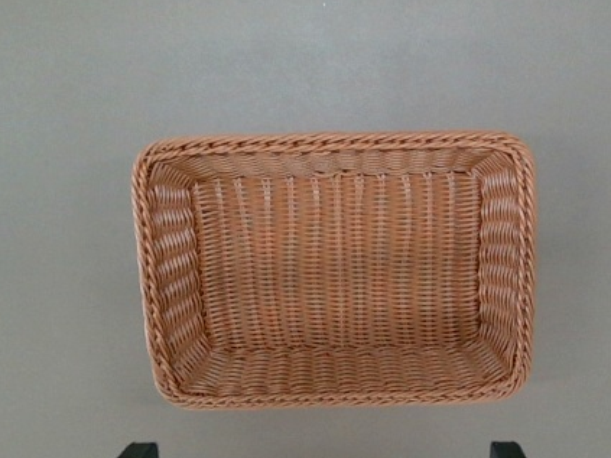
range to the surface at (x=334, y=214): 21.0 inches
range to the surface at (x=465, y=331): 21.2 inches
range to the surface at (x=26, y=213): 22.0 inches
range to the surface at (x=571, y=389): 21.2 inches
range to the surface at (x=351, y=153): 19.2 inches
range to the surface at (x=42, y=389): 22.9 inches
